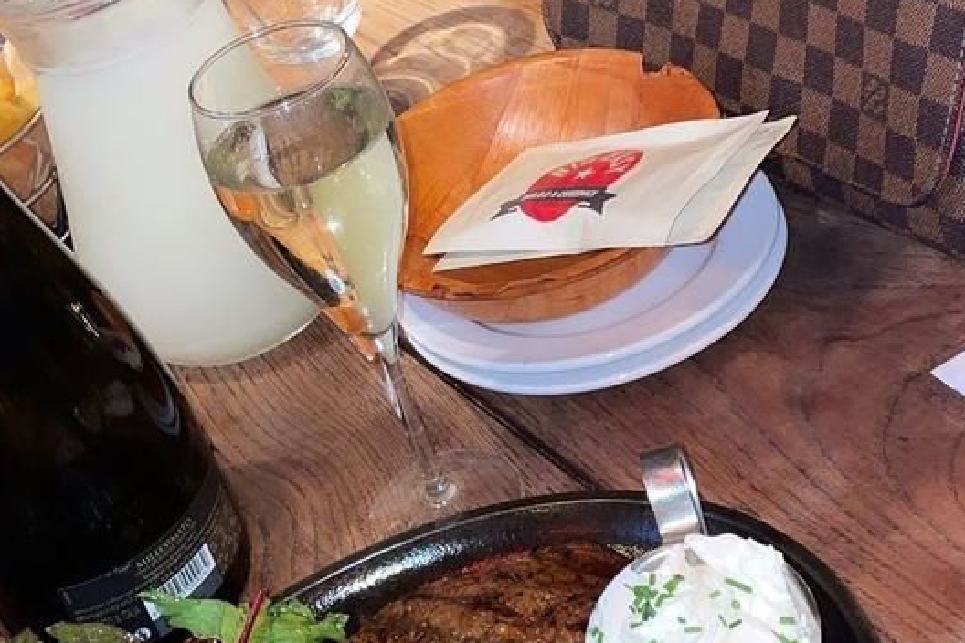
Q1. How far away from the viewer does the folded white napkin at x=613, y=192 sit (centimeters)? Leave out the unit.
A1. 93.4

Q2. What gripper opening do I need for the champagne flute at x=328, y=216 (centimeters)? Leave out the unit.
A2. 5.8

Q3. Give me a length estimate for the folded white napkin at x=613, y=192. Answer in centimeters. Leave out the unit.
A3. 14.2

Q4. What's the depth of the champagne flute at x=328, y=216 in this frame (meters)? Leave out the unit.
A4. 0.876

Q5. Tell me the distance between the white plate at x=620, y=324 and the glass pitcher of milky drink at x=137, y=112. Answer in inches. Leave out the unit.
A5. 7.9

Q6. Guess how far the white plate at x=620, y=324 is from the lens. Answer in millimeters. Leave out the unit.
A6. 942

